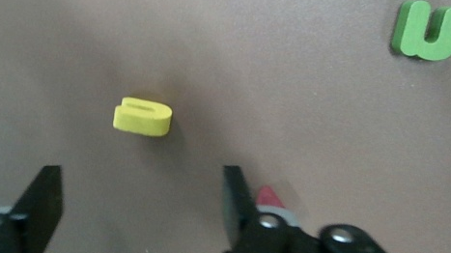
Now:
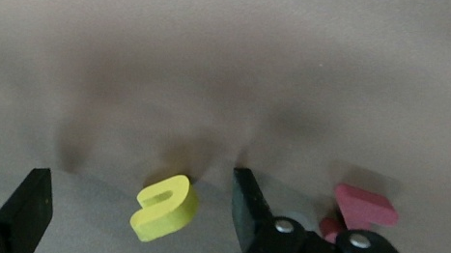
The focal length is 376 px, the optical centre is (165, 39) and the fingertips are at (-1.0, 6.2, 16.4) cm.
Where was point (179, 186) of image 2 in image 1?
[162, 110]
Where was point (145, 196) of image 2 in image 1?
[130, 101]
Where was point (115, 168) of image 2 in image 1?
[122, 68]
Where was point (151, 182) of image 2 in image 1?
[138, 96]
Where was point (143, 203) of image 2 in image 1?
[126, 104]
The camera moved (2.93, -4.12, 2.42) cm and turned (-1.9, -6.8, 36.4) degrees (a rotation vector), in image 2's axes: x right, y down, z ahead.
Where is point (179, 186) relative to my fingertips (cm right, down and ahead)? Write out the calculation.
Same point in image 1: (162, 110)
Lens distortion: small
With the camera's turn undone = (162, 110) rotated by (1.9, 6.8, -36.4) degrees = (243, 73)
Disparity in y = 73 - 186 = -113 px
Pixels from centre = 73 - 39 = 34 px
Depth = (focal length · move down - pixels from centre · move ahead) / disparity = (376 · (-4.12) - 34 · 2.42) / (-113) = (-1549.12 - 82.28) / (-113) = -1631.4 / (-113) = 14.4 cm
Right of the camera = (x - centre x) · depth / focal length = (179 - 165) · 14.4 / 376 = 0.5 cm
Down from the camera = (y - centre y) · depth / focal length = (186 - 39) · 14.4 / 376 = 5.6 cm
From the fingertips = (right, down, depth) - fingertips = (0.5, 5.6, 14.4) - (-1.0, 6.2, 16.4) = (1.5, -0.6, -2.0) cm
Between the fingers? yes
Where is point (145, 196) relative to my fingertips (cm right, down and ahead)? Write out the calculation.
Same point in image 1: (130, 101)
Lens distortion: small
With the camera's turn undone = (130, 101) rotated by (1.9, 6.8, -36.4) degrees = (211, 84)
Disparity in y = 84 - 196 = -112 px
Pixels from centre = 84 - 39 = 45 px
Depth = (focal length · move down - pixels from centre · move ahead) / disparity = (376 · (-4.12) - 45 · 2.42) / (-112) = (-1549.12 - 108.9) / (-112) = -1658.02 / (-112) = 14.8 cm
Right of the camera = (x - centre x) · depth / focal length = (145 - 165) · 14.8 / 376 = -0.8 cm
Down from the camera = (y - centre y) · depth / focal length = (196 - 39) · 14.8 / 376 = 6.2 cm
From the fingertips = (right, down, depth) - fingertips = (-0.8, 6.2, 14.8) - (-1.0, 6.2, 16.4) = (0.2, 0.0, -1.6) cm
Between the fingers? yes
